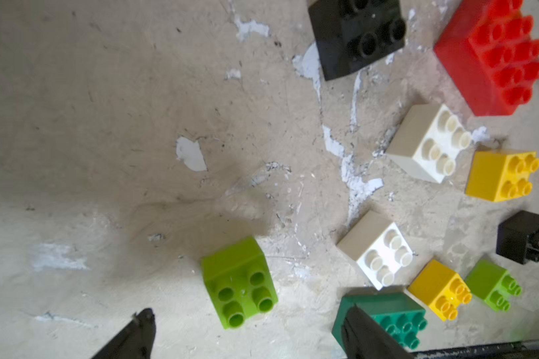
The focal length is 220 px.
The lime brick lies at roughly 11 centimeters from the camera.
